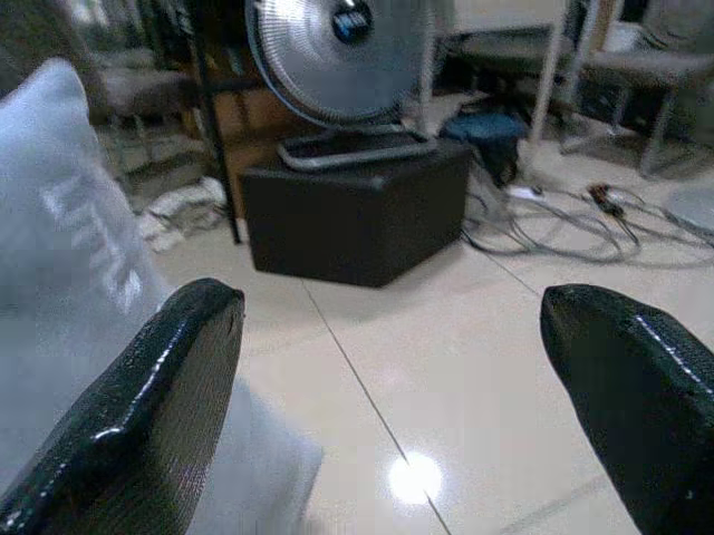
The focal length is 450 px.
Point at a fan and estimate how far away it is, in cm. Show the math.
Location: (343, 61)
Endpoints: (269, 85), (418, 80)
Size in the image = √((418 - 269)² + (85 - 80)²) = 149 px
Actual size ≈ 33.6 cm
Depth = focal length · actual size / size in the image = 450 · 33.6 / 149 = 101.5 cm
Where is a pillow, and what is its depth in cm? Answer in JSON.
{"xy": [80, 283], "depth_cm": 22.3}
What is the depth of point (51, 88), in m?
0.210
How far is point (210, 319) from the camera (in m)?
0.080
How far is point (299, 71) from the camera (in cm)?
98.2
